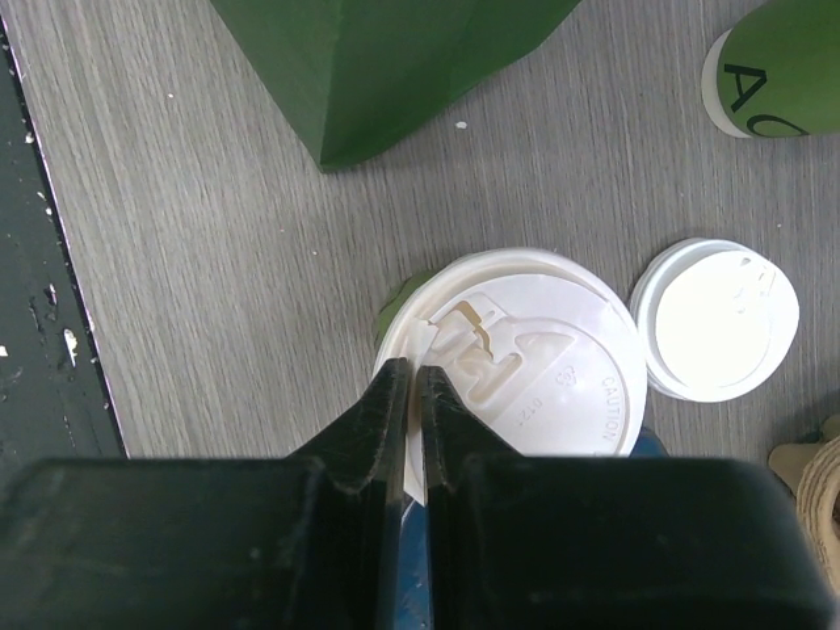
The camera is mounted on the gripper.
[request] Sideways adjustment for the green cup at (771, 71) (inches)?
[reply] 6.3 right
[request] Along the line the hand is pointing, how far ahead of the fingertips does the white lid at (715, 309) lie (inches)? Digits only.
[reply] 3.7
[request] fingertips to the green cup at (771, 71), forward component along the gripper's axis only (inches)? Digits only.
[reply] 6.0
